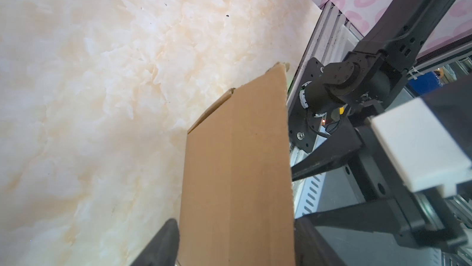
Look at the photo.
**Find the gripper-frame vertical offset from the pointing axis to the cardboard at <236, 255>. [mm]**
30 millimeters down.

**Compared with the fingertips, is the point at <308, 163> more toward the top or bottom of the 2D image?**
Top.

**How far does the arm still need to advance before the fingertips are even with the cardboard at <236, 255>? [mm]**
Roughly 6 millimeters.

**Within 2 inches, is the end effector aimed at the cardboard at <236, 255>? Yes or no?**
Yes.

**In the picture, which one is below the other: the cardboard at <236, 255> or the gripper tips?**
The cardboard at <236, 255>.

